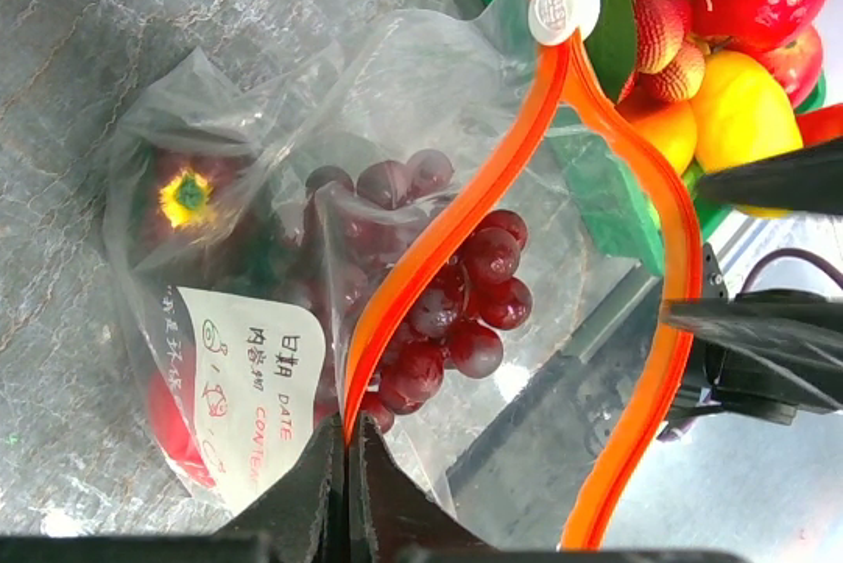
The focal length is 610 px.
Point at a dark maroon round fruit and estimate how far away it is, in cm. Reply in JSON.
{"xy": [474, 343], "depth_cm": 23.2}
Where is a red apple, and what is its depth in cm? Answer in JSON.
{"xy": [761, 11], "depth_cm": 37.5}
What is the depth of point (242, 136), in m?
0.314
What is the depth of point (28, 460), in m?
0.301
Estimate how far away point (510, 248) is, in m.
0.224
